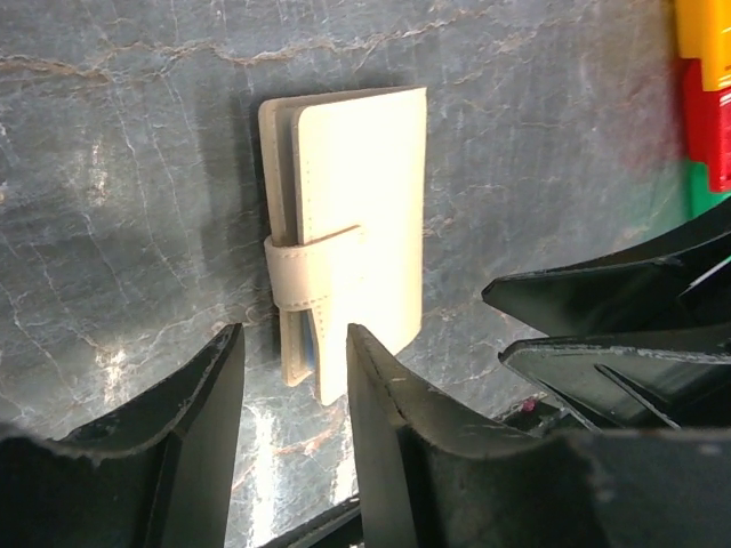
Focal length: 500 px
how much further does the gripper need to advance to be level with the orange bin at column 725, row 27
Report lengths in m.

0.240 m

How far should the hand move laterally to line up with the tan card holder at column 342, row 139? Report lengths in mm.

15 mm to the right

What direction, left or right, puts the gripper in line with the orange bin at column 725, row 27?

right

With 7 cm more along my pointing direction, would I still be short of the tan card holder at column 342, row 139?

no

